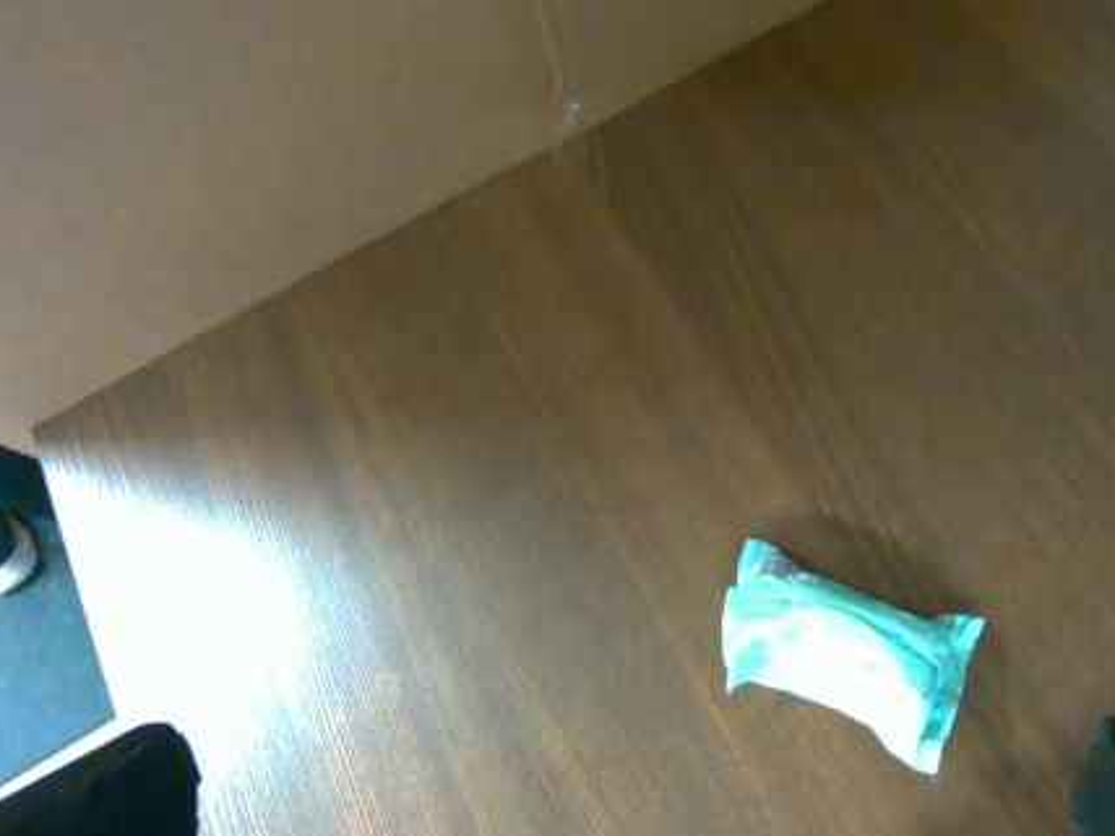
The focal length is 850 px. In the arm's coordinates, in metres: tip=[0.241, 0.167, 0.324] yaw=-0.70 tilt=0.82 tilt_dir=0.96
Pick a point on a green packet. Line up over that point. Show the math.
Green packet: pixel (819, 641)
Where the gripper would land: (733, 784)
Error right in the image ≈ 0.042 m
Error up in the image ≈ 0.062 m
Image right, in the arm's axes = (cos(yaw), sin(yaw)) = (cos(-0.70), sin(-0.70)) = (0.765, -0.644)
Image up, in the arm's axes = (-sin(yaw), cos(yaw)) = (0.644, 0.765)
Move = error right × image right + error up × image up = 0.042 × (0.765, -0.644) + 0.062 × (0.644, 0.765) = (0.072, 0.020) m
Target = tip + move = (0.241, 0.167) + (0.072, 0.020) = (0.313, 0.187) m
Length of the move = √(0.072² + 0.020²) = 0.075 m
Lined up to begin with (within 0.02 m)? 0.075 ≥ 0.02, so no
